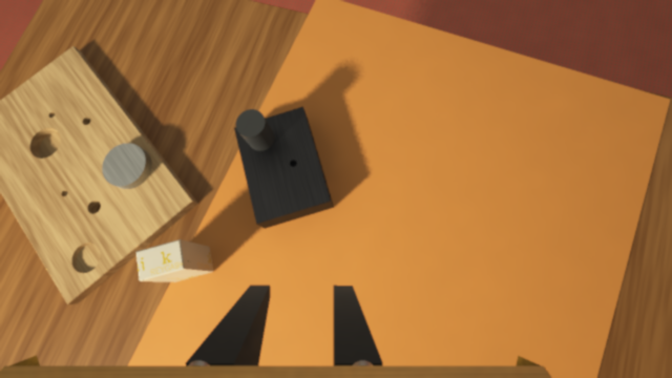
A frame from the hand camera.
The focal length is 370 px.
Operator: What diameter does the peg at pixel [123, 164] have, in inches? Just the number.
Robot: 1.5
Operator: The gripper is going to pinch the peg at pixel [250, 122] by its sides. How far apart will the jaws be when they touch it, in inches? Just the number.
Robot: 0.9
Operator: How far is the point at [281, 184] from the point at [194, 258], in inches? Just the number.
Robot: 3.3
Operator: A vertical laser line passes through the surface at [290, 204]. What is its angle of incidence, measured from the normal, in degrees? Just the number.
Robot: 0
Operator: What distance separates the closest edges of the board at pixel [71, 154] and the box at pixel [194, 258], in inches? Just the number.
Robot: 0.9
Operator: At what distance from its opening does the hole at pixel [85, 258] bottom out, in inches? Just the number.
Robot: 0.2
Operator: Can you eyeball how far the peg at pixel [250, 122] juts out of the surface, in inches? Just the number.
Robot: 1.1
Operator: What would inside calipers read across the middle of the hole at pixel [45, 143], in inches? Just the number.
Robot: 1.1
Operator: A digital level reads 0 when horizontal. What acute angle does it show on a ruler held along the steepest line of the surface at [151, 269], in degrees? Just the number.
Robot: 0
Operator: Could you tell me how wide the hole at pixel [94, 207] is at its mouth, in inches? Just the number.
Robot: 0.5
